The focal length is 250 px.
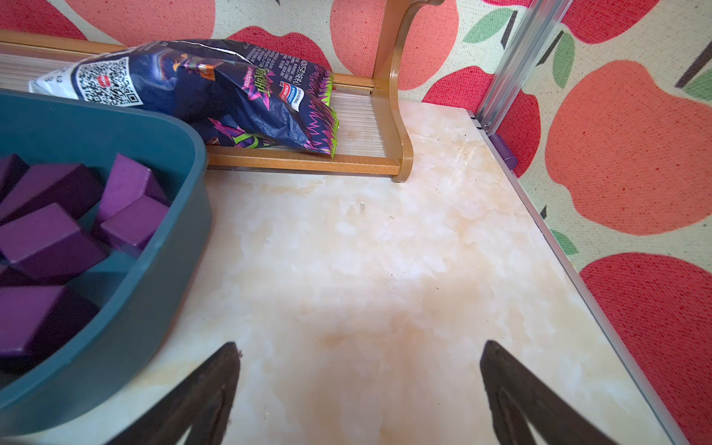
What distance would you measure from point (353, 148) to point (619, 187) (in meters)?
0.292

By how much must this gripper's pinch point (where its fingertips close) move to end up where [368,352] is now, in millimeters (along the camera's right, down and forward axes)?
(6, 32, 64)

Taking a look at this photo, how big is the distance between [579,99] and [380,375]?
0.385m

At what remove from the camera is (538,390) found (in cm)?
7.2

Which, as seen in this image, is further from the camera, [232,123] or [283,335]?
[232,123]

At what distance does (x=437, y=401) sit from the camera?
14.9 cm

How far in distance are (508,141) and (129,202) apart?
0.494 metres

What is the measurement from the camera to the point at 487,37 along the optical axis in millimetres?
380

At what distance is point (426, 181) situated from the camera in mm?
279

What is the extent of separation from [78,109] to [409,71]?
389mm

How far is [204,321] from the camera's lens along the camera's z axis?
0.507ft

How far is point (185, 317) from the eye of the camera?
0.505 feet

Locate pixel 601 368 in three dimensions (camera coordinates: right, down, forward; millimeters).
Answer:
(175, 103, 179)

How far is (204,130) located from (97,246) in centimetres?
10.9

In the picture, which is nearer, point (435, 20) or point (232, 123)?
point (232, 123)

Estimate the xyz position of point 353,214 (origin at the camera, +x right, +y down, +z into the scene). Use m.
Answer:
(-0.003, 0.000, 0.230)

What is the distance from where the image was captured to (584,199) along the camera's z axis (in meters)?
0.302

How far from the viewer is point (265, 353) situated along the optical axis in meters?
0.149

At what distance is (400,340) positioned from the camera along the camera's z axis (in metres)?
0.168

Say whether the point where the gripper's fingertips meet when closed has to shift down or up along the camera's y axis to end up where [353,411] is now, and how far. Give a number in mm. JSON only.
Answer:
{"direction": "down", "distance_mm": 52}

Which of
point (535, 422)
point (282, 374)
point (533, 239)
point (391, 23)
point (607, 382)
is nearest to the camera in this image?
point (535, 422)

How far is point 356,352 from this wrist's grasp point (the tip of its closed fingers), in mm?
71

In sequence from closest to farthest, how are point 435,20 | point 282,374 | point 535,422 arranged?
point 535,422, point 282,374, point 435,20

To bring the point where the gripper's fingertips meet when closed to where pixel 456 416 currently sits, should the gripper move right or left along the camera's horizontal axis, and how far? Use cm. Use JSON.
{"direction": "right", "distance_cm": 5.7}

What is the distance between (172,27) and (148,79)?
0.216 meters

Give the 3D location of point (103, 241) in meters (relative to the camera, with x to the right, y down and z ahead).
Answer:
(-0.176, 0.018, 0.172)
